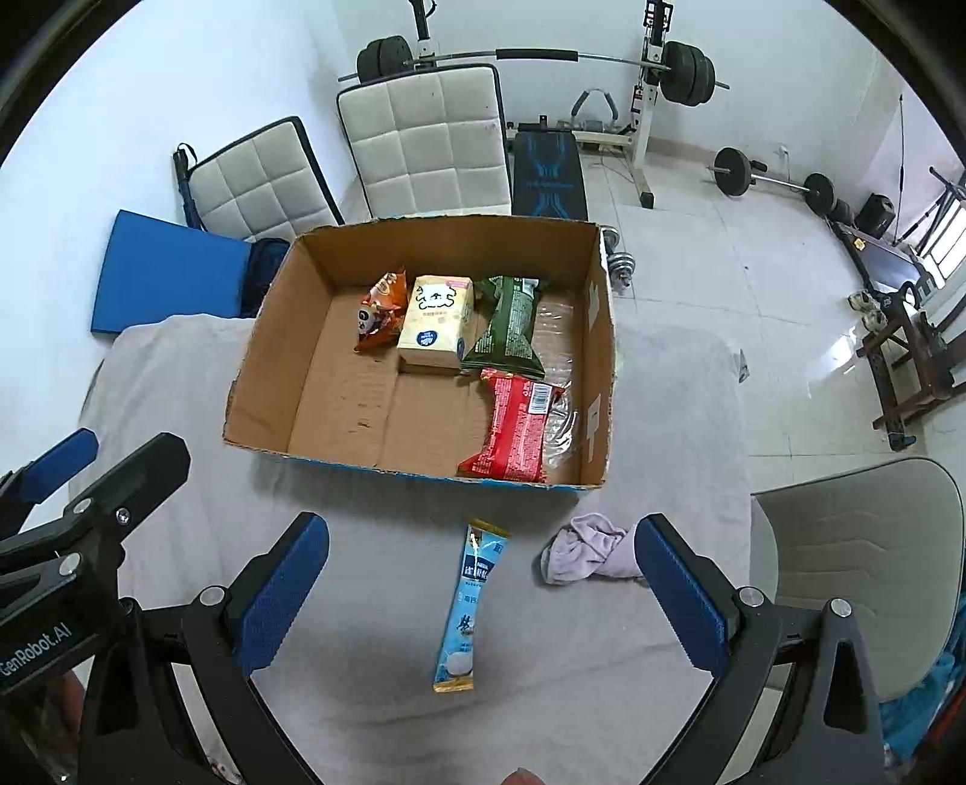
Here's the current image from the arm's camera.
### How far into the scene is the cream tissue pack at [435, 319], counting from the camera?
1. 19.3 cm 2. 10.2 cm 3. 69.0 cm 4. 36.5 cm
4. 36.5 cm

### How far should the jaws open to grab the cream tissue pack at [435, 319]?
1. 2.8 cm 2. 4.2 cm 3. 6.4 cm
3. 6.4 cm

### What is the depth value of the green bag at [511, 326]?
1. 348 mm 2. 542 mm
1. 348 mm

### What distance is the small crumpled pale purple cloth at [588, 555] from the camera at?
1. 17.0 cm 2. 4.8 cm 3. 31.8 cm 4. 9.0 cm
3. 31.8 cm

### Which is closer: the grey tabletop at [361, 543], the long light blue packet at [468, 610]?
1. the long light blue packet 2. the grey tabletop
1. the long light blue packet

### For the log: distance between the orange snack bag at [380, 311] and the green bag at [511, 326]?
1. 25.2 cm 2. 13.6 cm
2. 13.6 cm

